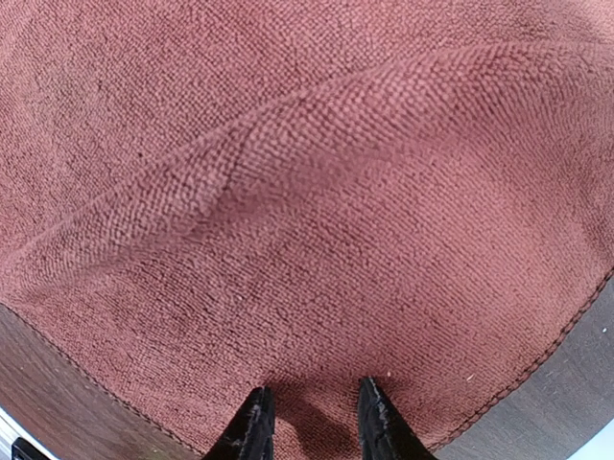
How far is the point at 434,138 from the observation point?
7.1 centimetres

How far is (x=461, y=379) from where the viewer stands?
0.302ft

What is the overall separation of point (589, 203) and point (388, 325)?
0.074 meters

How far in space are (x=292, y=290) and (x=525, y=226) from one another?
6.7 centimetres

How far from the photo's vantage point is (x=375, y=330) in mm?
87

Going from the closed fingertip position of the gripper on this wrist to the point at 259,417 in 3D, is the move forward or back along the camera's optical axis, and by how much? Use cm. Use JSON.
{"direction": "back", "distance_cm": 1.7}

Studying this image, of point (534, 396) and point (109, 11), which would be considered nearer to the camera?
point (109, 11)

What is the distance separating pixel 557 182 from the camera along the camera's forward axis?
2.89 inches

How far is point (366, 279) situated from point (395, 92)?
0.047 m

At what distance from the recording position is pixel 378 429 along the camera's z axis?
7.1cm

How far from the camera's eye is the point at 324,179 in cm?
7.5

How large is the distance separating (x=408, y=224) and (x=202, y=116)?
0.058 meters

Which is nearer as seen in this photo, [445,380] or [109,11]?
[109,11]

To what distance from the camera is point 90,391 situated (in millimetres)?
104

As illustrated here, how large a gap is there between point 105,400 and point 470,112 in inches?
6.48

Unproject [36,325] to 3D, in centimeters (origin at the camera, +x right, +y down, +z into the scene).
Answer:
(-11.4, 4.0, 9.7)

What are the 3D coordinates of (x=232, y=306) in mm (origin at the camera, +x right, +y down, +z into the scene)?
(-22, 22, 87)

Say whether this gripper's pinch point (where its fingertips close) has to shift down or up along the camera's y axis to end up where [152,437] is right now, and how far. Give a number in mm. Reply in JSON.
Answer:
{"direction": "down", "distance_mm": 36}

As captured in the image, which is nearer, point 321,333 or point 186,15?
point 186,15

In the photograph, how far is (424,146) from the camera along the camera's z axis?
2.82 inches

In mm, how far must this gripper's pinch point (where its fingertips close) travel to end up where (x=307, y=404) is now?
7

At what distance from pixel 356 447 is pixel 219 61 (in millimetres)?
133

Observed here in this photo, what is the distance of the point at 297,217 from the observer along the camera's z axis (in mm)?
79

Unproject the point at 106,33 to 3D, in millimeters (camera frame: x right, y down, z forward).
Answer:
(-58, -55, 67)

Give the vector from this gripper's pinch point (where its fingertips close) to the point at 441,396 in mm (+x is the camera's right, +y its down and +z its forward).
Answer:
(43, 3, 3)
